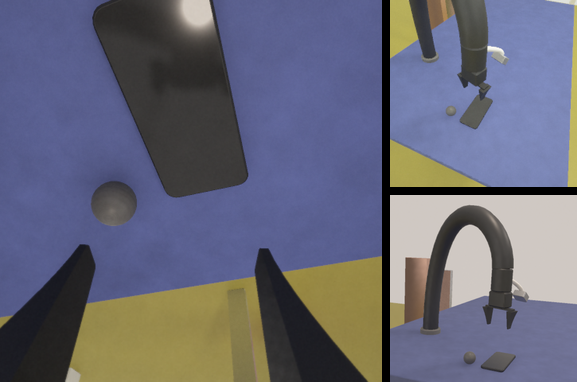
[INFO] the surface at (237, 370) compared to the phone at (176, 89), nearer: The phone at (176, 89).
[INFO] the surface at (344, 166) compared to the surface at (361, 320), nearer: The surface at (344, 166).
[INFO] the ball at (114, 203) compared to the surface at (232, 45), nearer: The surface at (232, 45).
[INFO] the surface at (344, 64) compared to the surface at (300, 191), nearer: The surface at (344, 64).
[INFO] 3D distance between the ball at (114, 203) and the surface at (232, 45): 145 mm.
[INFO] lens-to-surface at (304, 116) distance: 211 mm.
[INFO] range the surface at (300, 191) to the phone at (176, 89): 143 mm.
